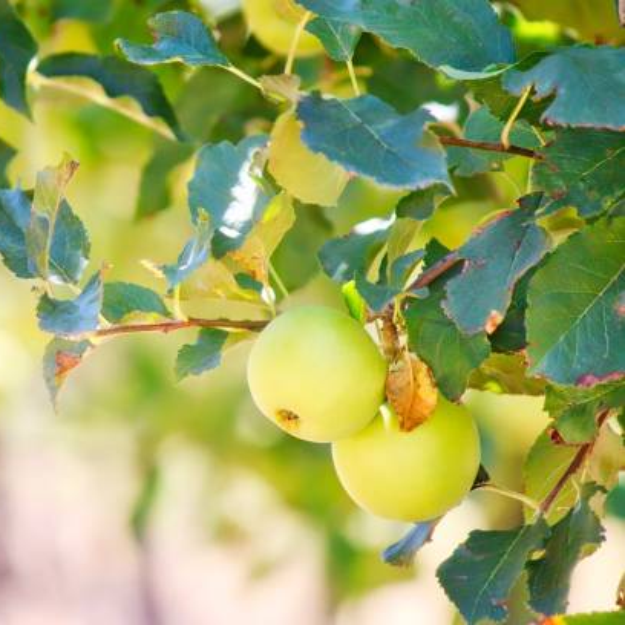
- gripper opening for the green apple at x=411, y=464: 68 millimeters.
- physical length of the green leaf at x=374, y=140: 70 millimeters.
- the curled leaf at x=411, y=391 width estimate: 22 millimeters.
